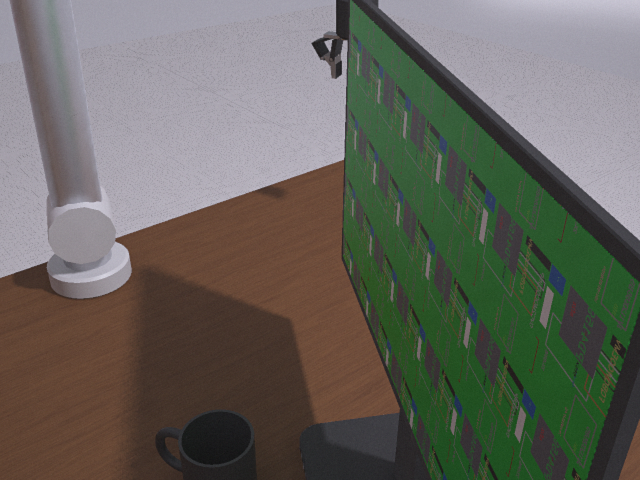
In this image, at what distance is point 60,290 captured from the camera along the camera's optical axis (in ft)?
3.204

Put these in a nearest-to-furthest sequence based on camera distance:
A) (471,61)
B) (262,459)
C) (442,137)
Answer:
(442,137)
(262,459)
(471,61)

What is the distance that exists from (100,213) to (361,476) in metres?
0.496

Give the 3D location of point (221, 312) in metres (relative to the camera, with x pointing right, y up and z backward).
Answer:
(-0.138, -0.102, -0.956)

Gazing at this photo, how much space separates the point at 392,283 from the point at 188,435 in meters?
0.257

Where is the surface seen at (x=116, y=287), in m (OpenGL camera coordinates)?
(-0.297, -0.069, -0.994)

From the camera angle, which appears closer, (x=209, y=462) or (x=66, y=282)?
(x=209, y=462)

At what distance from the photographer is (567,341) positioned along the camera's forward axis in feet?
1.026

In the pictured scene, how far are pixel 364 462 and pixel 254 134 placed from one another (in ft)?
10.215

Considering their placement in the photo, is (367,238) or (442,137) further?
(367,238)

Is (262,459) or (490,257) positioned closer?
(490,257)

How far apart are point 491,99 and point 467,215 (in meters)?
3.996

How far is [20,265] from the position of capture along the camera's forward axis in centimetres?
259.0

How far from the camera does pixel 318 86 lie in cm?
438.6

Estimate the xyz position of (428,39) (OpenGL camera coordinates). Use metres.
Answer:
(0.855, 1.580, -5.370)

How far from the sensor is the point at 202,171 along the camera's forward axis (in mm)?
3302

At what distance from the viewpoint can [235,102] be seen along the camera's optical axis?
4123mm

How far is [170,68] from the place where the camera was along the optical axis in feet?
15.371

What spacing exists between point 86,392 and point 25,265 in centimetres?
196.1

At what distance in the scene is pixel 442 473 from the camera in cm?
51.4

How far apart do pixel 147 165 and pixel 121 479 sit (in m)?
2.789

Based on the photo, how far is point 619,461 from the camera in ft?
0.952

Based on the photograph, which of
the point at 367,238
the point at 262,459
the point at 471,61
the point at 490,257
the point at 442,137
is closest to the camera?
the point at 490,257
